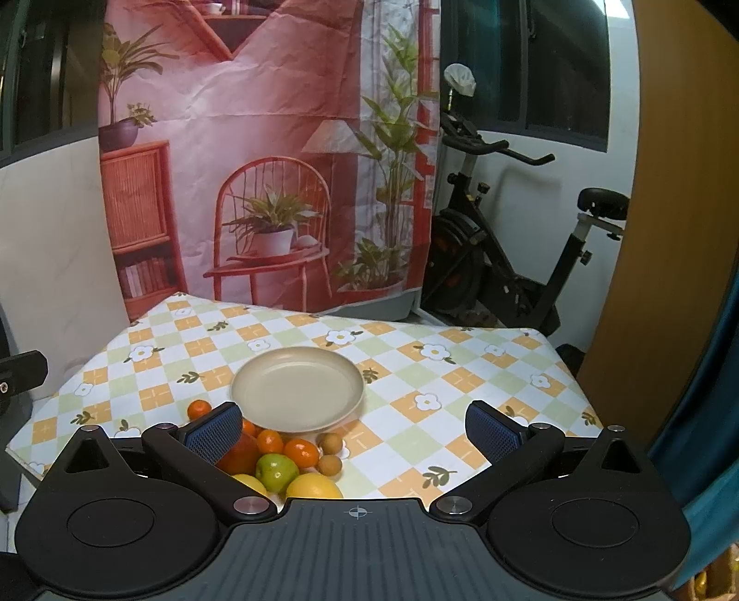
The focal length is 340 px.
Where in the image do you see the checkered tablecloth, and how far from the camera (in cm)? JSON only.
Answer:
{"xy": [462, 370], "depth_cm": 57.1}

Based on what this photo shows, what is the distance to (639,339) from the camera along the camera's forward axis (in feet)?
2.102

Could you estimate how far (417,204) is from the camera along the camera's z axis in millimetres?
1377

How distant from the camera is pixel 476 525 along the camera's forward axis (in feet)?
0.163

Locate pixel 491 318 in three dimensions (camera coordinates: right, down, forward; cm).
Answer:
(67.2, -2.1, 158.8)

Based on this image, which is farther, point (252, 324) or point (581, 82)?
point (581, 82)

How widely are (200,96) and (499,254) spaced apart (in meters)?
1.227

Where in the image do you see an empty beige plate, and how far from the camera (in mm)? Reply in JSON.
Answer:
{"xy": [298, 386], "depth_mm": 521}

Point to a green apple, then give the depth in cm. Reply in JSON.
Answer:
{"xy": [276, 472], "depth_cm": 34.1}

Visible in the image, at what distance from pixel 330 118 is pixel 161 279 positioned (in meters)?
0.756

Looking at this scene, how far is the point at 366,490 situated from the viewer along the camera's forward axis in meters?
0.364

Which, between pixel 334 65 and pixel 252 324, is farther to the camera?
pixel 334 65

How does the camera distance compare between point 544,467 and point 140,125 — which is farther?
point 140,125

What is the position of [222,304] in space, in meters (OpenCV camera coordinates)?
(-0.303, -0.042, 0.767)

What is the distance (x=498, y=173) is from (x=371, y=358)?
1366mm

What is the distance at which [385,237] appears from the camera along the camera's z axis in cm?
136.5

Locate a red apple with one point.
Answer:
(238,456)

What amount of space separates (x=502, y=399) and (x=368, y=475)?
253 mm

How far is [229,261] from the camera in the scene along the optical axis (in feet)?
3.483

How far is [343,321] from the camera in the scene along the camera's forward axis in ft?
2.350

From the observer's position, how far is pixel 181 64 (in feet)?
2.229
